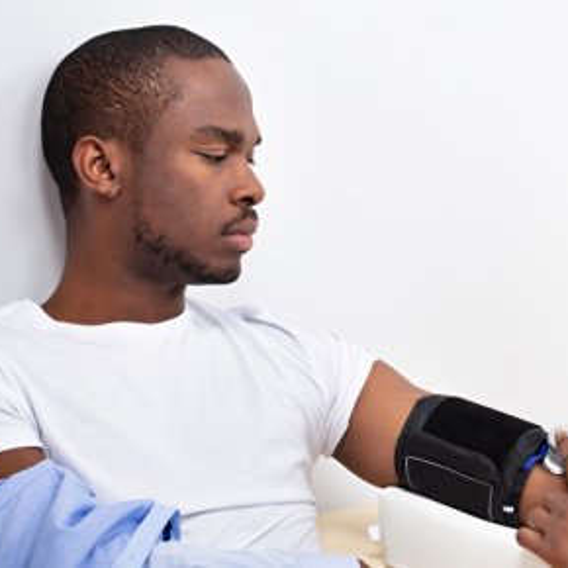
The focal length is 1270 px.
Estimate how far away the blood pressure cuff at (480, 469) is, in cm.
150.4
